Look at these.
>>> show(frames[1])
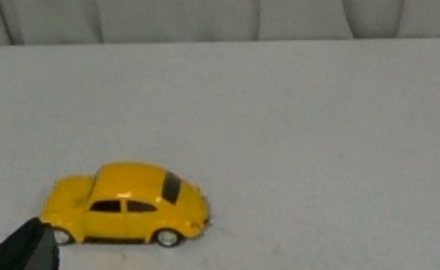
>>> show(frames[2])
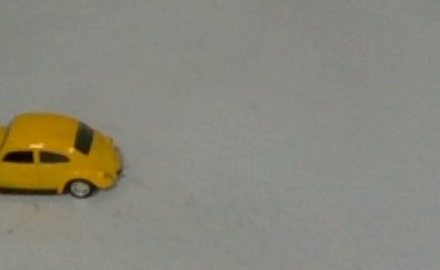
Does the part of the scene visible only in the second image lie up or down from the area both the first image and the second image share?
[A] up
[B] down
B
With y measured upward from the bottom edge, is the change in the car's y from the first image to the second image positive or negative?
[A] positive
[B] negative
A
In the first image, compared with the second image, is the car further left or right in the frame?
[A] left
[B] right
B
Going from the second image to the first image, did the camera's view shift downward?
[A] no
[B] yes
A
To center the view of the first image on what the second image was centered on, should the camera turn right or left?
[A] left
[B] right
B
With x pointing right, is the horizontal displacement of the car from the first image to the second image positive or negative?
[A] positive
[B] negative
B
